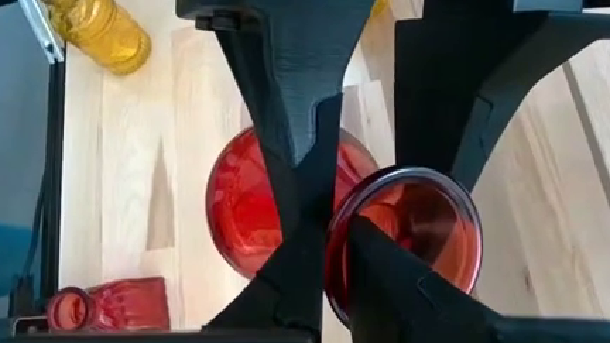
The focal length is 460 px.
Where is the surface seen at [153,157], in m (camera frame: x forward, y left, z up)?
(0.480, 0.161, 0.015)

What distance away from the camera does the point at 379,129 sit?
1.438 ft

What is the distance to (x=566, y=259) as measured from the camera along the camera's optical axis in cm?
38.0

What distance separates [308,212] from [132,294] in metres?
0.332

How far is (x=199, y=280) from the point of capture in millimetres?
437

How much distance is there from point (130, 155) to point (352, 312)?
44.7 cm

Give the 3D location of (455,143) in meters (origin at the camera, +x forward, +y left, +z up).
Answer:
(0.118, -0.038, 0.007)

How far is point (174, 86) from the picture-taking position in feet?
1.630

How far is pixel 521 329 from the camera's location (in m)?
0.038

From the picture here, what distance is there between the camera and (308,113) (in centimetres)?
9.7

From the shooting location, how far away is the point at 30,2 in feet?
1.662

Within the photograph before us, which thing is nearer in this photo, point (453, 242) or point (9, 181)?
point (453, 242)

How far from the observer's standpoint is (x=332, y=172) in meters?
0.105

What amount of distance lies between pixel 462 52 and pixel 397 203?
4.2cm

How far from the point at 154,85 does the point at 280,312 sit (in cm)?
48.3

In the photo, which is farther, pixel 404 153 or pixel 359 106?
pixel 359 106

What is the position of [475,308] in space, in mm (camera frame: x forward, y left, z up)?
(65, -23, -19)

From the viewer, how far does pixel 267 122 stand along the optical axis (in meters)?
0.102

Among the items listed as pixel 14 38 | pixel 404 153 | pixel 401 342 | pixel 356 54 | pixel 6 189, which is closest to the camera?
pixel 401 342

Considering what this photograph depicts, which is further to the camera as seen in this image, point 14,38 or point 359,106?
point 14,38

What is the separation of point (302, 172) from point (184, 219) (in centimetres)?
37.6

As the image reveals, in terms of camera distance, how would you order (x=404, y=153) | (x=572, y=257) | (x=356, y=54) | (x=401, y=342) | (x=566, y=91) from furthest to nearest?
(x=356, y=54), (x=566, y=91), (x=572, y=257), (x=404, y=153), (x=401, y=342)

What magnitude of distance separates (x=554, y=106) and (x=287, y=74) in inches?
15.47
